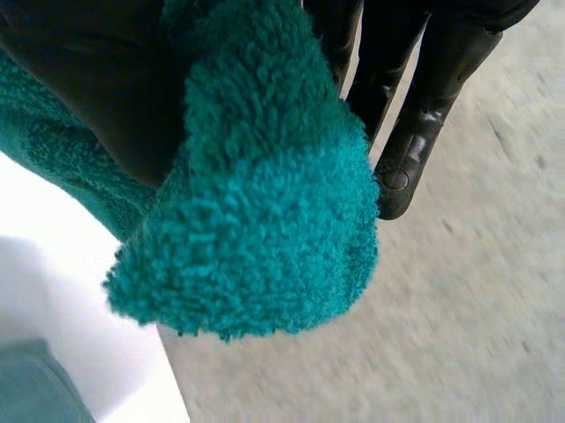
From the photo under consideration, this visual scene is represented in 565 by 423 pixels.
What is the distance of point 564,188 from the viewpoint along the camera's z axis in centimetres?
46.4

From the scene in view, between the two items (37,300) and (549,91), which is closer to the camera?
(37,300)

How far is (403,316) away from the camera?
0.475m

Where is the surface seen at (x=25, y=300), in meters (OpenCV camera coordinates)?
(-0.237, 0.086, 0.321)

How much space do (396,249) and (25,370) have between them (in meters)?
0.424

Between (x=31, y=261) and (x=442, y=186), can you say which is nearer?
(x=31, y=261)

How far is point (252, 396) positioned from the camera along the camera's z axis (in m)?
0.492

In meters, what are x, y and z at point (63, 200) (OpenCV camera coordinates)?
(-0.273, -0.010, 0.436)

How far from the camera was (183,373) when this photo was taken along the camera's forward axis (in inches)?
20.06

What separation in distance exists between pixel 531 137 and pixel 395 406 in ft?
1.361

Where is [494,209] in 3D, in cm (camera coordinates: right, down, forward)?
(29.6, 0.1, 47.4)

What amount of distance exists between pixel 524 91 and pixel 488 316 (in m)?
0.318

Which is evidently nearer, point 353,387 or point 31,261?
point 31,261

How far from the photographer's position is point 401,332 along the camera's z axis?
47.3 cm

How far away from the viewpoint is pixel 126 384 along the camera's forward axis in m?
0.405

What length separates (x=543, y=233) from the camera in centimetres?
46.2

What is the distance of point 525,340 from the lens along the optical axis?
1.481 feet

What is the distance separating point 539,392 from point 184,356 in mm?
479

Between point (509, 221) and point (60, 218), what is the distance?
580mm

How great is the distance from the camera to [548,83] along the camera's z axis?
481 mm

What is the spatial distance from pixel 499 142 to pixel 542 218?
11.8 cm
